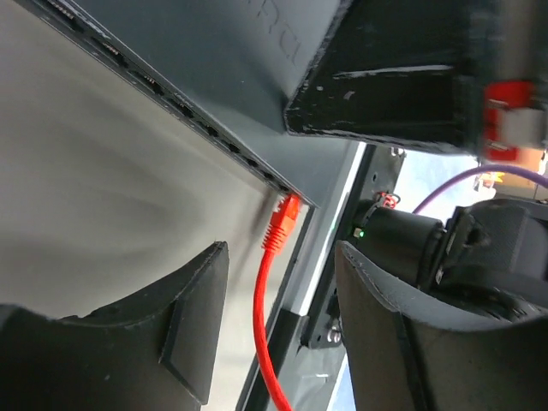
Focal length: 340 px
Measured only along the gripper's pointing direction, how far away from the fingertips is the orange-red plug at [284, 217]? [cm] In the gripper's forward direction, the gap from the tips to the orange-red plug at [284, 217] measures 3cm.
